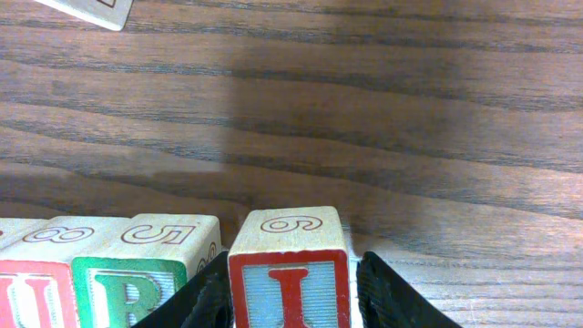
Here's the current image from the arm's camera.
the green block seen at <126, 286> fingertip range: 5 centimetres
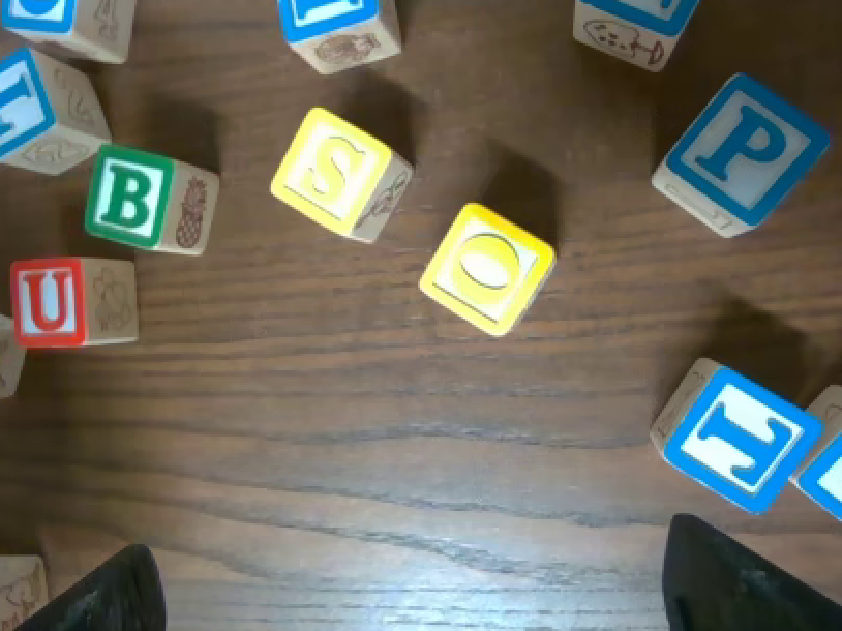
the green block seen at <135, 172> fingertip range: 17 centimetres
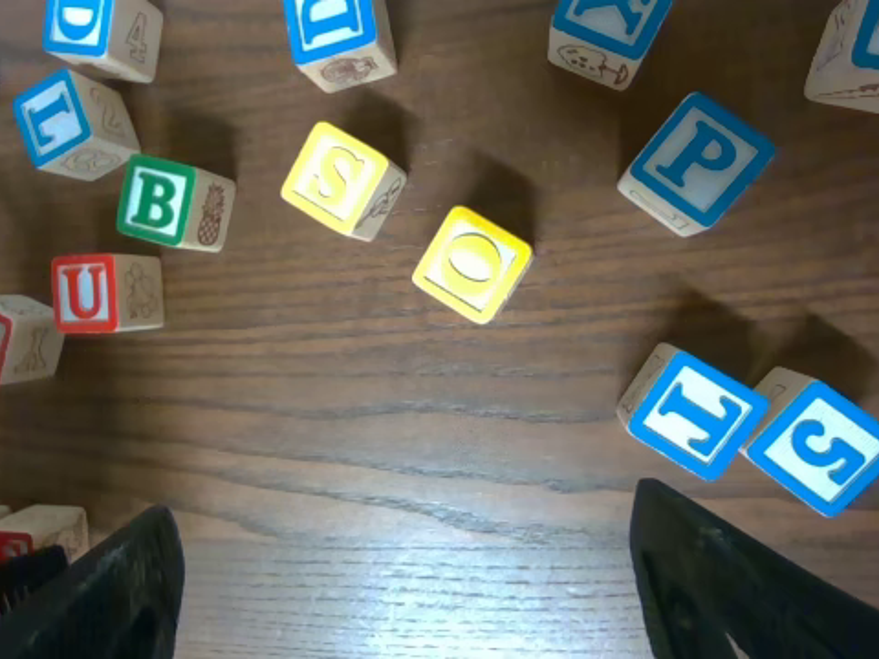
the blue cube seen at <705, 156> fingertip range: 15 centimetres
